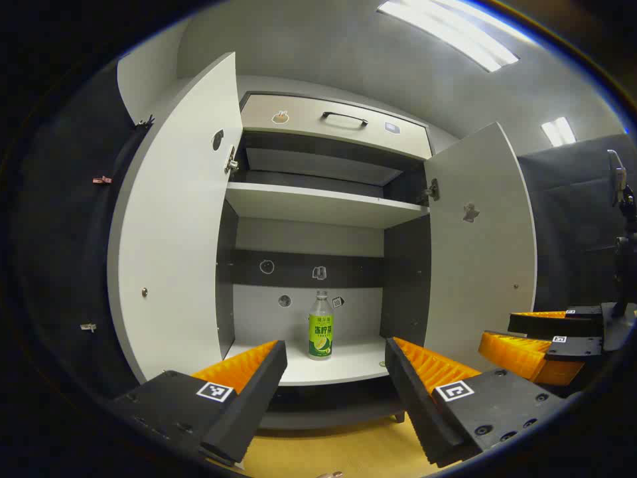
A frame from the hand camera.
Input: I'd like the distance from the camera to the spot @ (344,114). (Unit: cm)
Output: 46.8
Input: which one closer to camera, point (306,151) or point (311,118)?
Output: point (311,118)
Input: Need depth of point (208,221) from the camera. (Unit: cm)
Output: 31.6
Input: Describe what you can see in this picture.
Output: A gripper with orange fingers faces an open white and dark cabinet that has a drawer at the top and a green-labelled bottle standing on its lower shelf.
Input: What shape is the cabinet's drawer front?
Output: It is a long, wide rectangle.
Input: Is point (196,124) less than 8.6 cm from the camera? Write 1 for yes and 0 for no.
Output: 0
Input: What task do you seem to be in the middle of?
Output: I seem to be reaching into an open cabinet, probably to pick up or place a bottle.
